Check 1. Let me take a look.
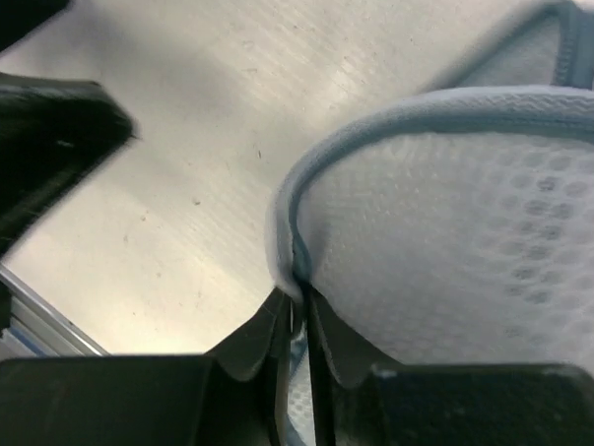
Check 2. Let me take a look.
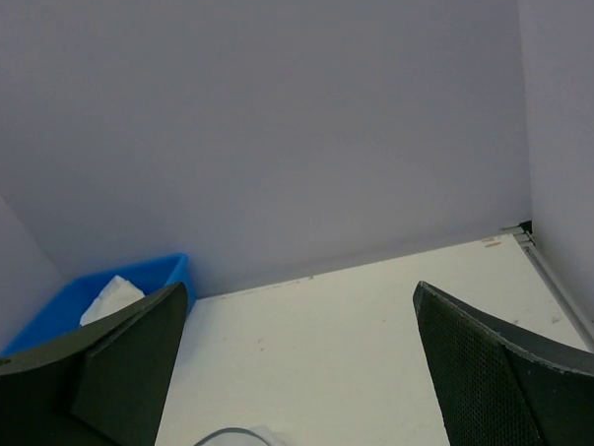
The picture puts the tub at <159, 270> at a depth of 990 mm.
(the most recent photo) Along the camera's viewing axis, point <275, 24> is 691 mm out.
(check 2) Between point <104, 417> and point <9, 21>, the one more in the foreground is point <104, 417>.
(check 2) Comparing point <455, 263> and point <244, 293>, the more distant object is point <244, 293>.
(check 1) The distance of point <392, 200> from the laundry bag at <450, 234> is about 21 mm.
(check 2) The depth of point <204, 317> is 921 mm.
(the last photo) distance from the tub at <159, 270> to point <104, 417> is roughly 957 mm
